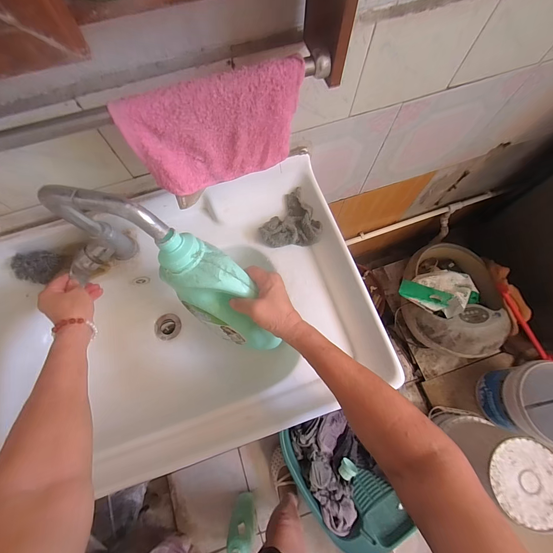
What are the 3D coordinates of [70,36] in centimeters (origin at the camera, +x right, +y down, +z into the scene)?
(-15.2, -17.7, 20.6)

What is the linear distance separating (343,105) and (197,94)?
29.8 cm

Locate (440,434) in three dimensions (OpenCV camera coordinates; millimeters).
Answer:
(169, 163, 291)

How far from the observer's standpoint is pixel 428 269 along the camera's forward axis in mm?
1318

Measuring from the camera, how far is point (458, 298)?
3.526 feet

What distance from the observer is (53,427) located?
0.962 ft

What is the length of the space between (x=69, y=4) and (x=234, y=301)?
317 mm

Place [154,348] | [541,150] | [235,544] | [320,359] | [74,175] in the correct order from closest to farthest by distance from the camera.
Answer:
1. [320,359]
2. [74,175]
3. [154,348]
4. [235,544]
5. [541,150]

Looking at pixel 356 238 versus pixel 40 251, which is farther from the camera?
pixel 356 238

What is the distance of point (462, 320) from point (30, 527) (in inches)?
48.99

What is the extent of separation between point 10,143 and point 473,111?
0.842m

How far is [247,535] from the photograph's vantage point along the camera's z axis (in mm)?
887

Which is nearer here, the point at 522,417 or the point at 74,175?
the point at 74,175

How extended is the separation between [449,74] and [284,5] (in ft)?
1.164

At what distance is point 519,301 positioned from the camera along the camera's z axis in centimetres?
109.7

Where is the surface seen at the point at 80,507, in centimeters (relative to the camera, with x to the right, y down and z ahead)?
(-17.7, 20.9, 25.0)

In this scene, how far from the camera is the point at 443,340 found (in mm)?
1079

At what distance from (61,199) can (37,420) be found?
0.799 ft

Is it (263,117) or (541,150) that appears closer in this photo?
(263,117)

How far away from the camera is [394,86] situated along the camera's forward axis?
498mm

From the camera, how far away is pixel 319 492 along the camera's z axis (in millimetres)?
1013

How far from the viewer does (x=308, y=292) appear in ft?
1.742

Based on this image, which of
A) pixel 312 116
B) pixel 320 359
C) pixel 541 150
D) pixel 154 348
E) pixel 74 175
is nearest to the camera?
pixel 320 359
